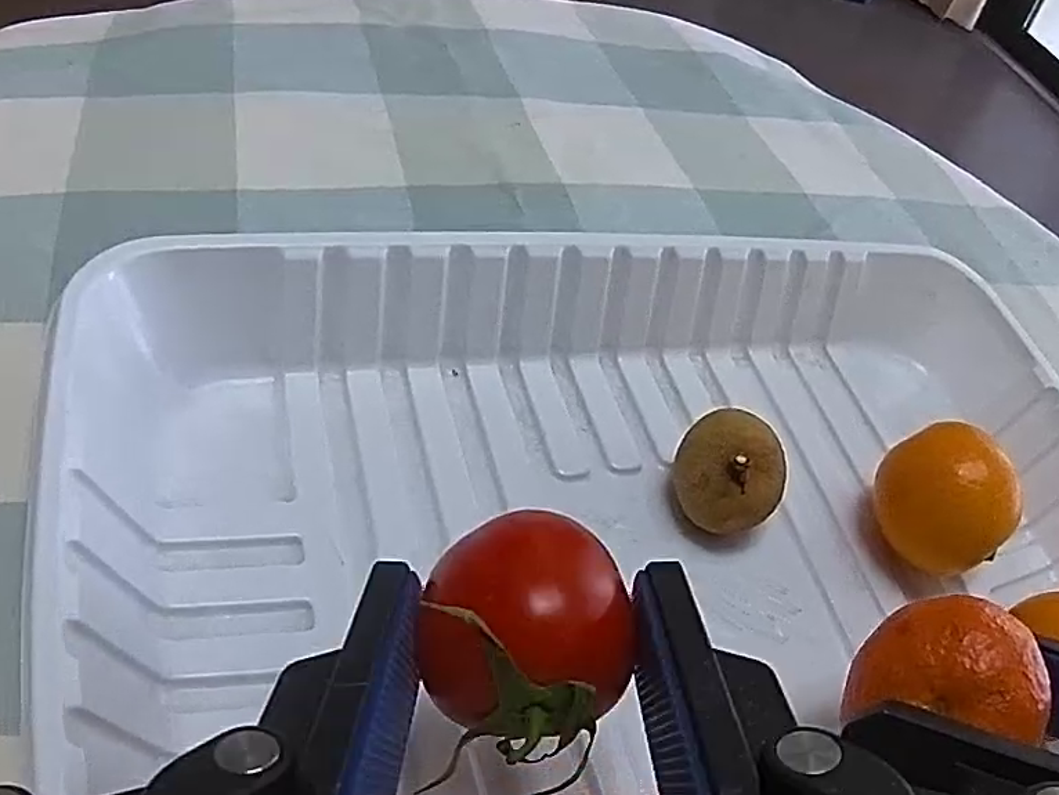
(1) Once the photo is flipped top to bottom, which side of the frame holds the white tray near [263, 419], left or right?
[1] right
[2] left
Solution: 2
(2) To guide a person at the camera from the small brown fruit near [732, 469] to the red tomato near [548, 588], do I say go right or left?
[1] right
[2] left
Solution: 2
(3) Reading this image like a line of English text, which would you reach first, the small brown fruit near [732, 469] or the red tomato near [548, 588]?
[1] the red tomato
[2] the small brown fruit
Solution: 1
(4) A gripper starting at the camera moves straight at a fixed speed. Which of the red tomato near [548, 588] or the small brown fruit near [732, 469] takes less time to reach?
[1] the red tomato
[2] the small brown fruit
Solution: 1
